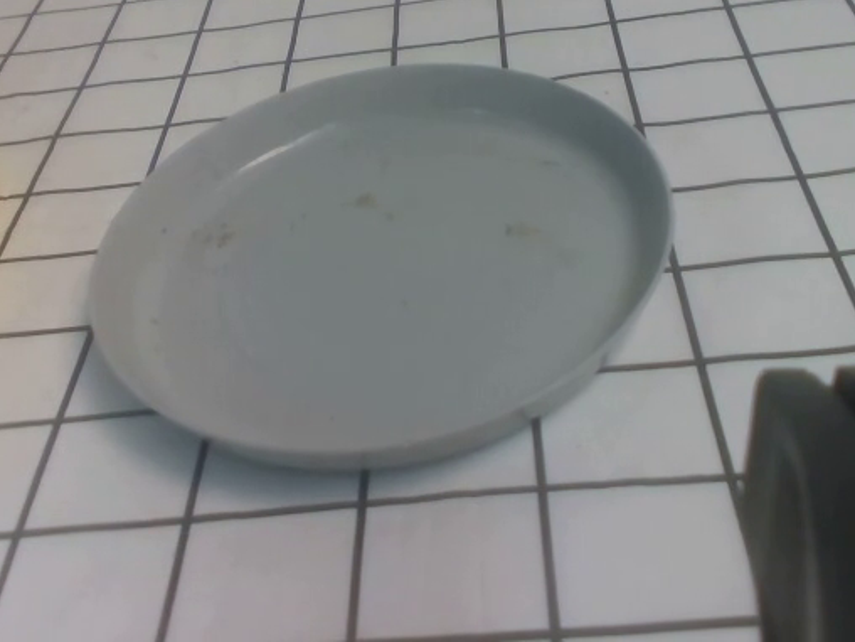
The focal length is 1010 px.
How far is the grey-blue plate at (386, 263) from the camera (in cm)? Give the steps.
Actual size ~ 18.3 cm
Edges: (91, 300), (670, 236)
Apparent size = sqrt((670 - 91)**2 + (300 - 236)**2) = 583 px
Distance = focal length * actual size / apparent size = 1010 * 18.3 / 583 = 31.7 cm
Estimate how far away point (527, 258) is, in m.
0.332
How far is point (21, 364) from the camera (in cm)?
32.5
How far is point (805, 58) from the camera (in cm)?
40.6
